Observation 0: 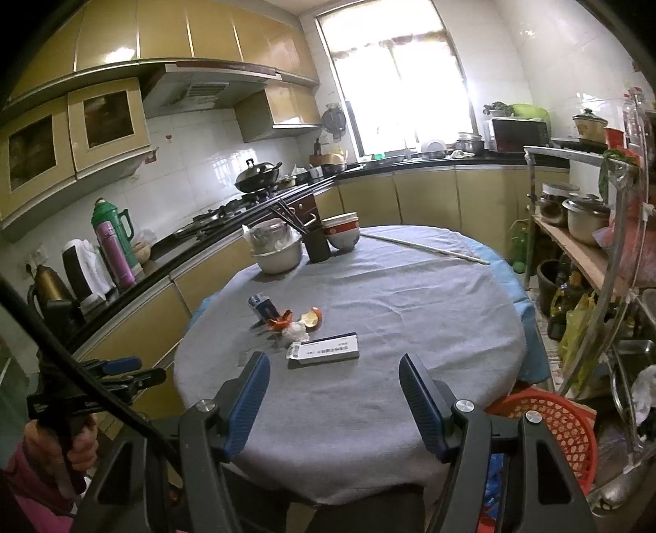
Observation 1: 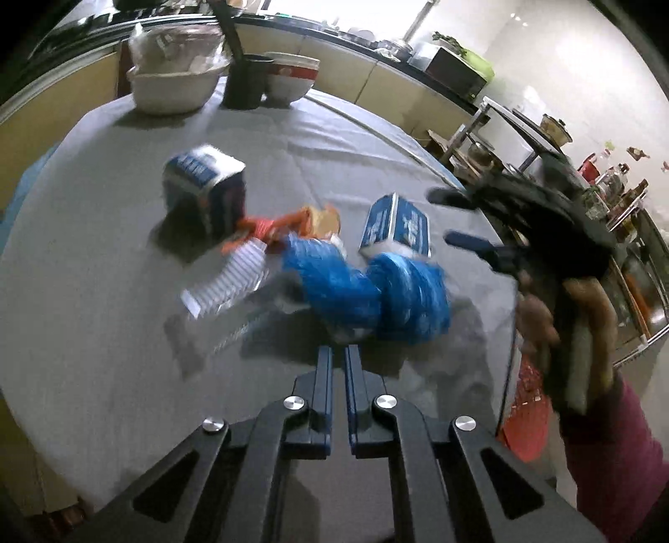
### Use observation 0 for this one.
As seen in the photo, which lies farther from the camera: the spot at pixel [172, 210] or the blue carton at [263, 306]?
spot at pixel [172, 210]

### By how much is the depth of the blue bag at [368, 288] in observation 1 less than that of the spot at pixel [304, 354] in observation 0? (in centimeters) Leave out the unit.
24.1

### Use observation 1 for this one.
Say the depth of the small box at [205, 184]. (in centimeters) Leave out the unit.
14.8

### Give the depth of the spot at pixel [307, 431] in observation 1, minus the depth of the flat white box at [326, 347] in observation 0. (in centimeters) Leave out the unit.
-34.6

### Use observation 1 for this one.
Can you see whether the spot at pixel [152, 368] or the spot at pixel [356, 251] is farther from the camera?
spot at pixel [356, 251]

